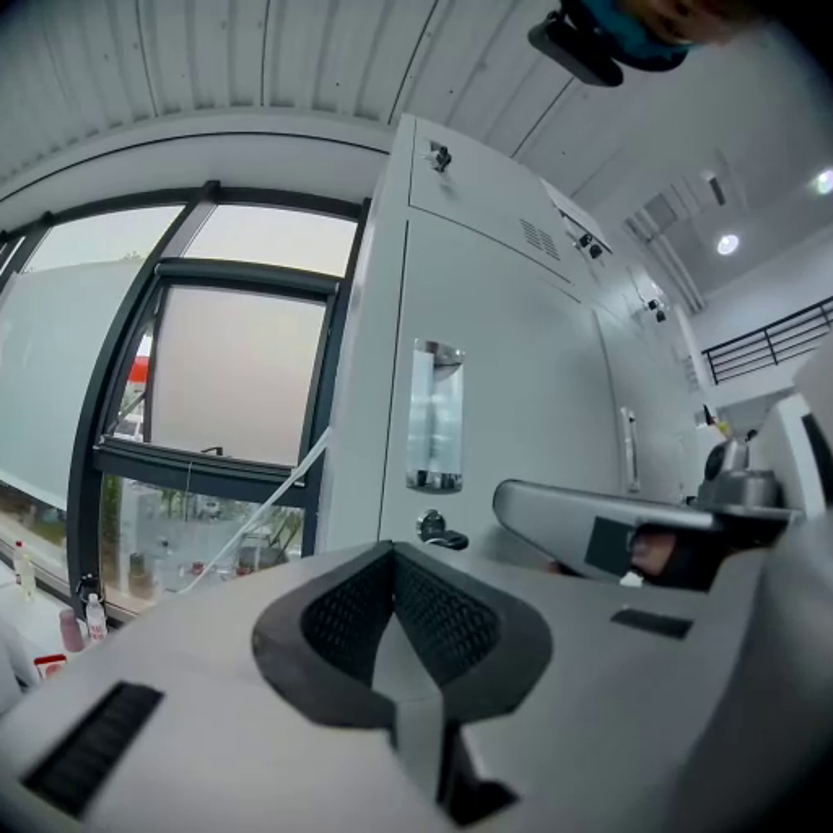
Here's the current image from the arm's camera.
### depth of the recessed metal handle near column 435, row 415
Approx. 171 millimetres.

### wondering how long the recessed metal handle near column 435, row 415 is
Approx. 111 millimetres.

### How far does the camera sit from the small lock knob near column 435, row 529?
Approx. 150 millimetres.

### Can you estimate how far the recessed metal handle near column 435, row 415 is from the small lock knob near column 435, row 529?
Approx. 77 millimetres.

